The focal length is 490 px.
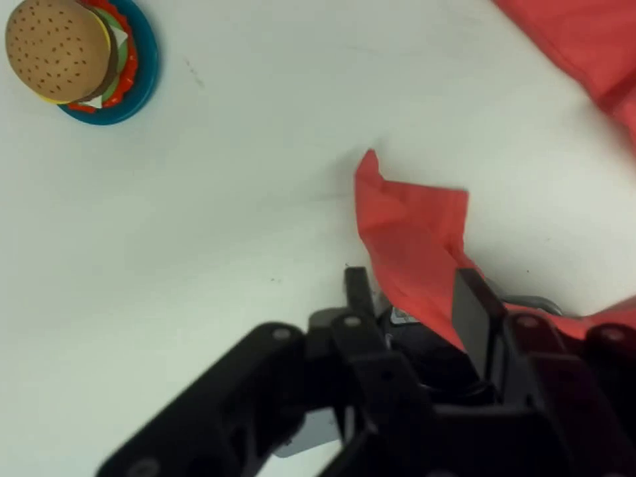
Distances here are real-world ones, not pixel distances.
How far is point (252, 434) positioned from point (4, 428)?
1.520 feet

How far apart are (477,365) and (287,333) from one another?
61 millimetres

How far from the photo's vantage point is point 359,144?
0.355 m

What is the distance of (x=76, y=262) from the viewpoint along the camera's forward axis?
0.406 metres

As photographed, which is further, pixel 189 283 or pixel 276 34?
pixel 189 283

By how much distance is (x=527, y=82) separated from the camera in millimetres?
332

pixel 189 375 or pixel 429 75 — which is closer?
pixel 429 75

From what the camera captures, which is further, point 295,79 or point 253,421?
point 295,79

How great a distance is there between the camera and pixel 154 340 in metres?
0.409

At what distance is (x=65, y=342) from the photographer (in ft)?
1.385

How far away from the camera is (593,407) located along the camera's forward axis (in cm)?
8.8

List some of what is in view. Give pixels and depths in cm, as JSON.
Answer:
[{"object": "sweatshirt sleeve", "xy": [411, 242], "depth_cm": 31.8}]

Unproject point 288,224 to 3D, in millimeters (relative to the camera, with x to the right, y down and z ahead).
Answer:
(-23, -10, 374)

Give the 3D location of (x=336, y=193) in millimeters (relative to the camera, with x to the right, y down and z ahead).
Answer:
(14, -34, 364)

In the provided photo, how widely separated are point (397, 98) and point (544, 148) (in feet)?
0.353

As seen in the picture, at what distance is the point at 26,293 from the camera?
41.8 centimetres

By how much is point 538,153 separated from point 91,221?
34.6 cm

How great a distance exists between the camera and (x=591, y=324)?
0.334m
